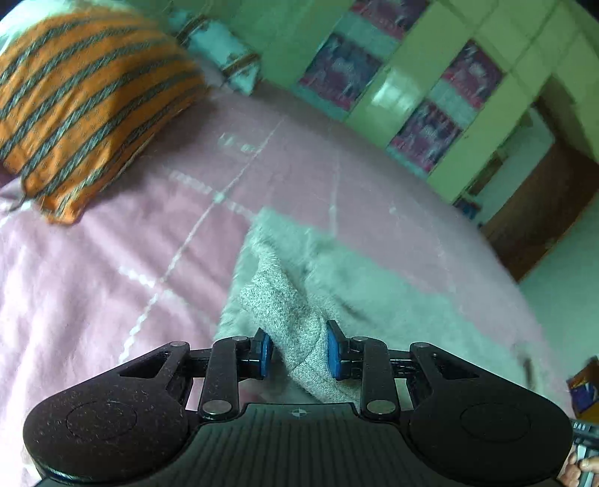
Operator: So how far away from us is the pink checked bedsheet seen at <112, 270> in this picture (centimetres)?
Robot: I'd estimate 15.7 centimetres.
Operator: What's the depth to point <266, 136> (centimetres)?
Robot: The depth is 48.6 centimetres.
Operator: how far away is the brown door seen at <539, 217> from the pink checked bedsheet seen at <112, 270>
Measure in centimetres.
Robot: Close to 324.7 centimetres.
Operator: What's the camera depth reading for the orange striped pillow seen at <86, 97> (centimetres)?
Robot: I'd say 14.7 centimetres.
